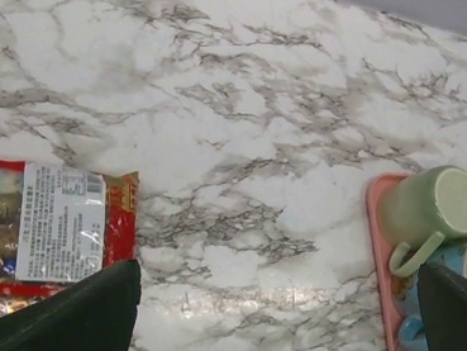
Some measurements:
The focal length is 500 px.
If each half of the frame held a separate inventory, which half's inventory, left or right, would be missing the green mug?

left

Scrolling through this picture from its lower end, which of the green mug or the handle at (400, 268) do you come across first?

the handle

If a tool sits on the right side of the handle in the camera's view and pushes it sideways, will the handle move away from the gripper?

no

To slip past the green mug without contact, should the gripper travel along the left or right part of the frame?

left

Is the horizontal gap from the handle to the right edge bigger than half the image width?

no

